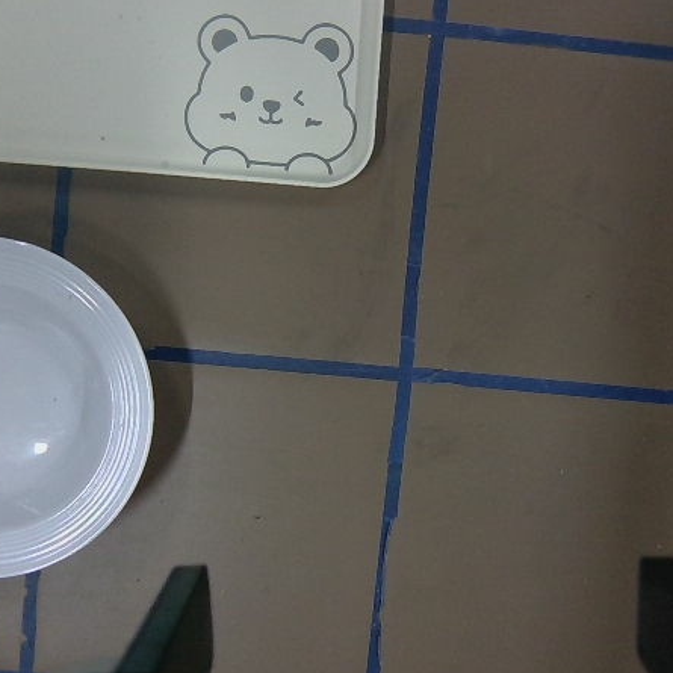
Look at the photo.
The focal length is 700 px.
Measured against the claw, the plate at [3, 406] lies left.
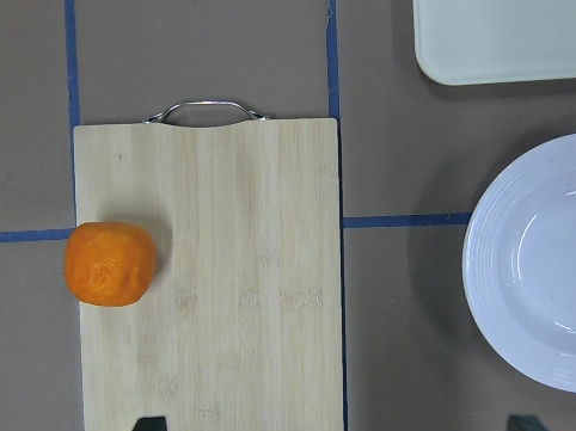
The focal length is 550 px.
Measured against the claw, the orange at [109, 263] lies left.
